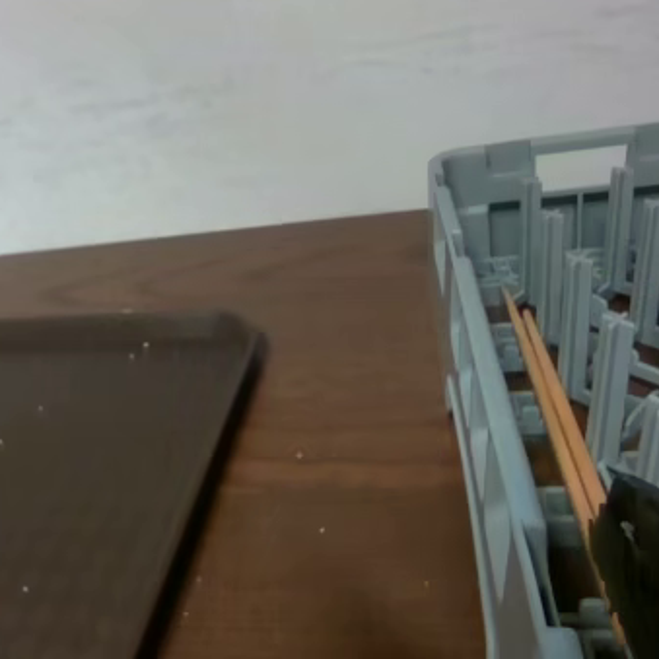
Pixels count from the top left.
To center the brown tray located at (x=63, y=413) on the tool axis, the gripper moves 5.7 inches to the left and 6.6 inches down.
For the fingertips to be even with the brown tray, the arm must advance 11.0 inches.
